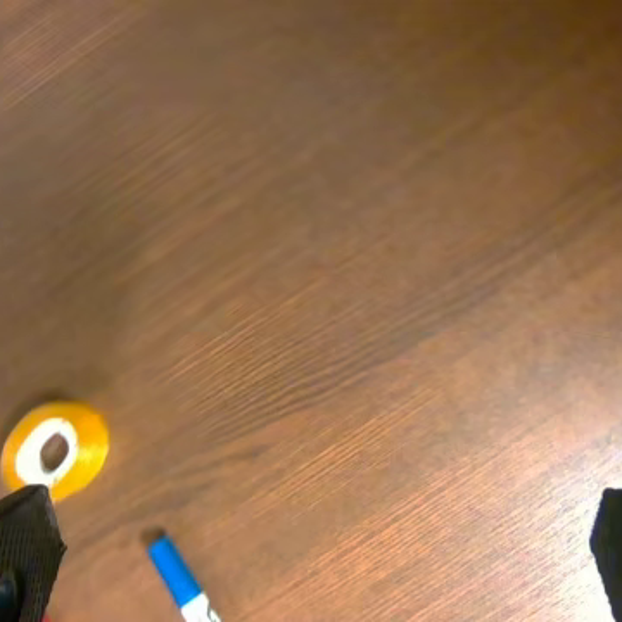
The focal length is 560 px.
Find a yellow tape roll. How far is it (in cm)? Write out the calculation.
Pixel: (64, 420)
Edges: (9, 436), (103, 462)
Size in the image = √((103 - 9)² + (462 - 436)²) = 98 px
Real size ≈ 5.4 cm
Distance from the camera = focal length × real size / size in the image = 560 × 5.4 / 98 = 30.9 cm
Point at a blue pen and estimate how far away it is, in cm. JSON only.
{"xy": [187, 593], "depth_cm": 31.2}
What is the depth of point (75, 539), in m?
0.330
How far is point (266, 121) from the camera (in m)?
0.351
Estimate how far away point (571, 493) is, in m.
0.316
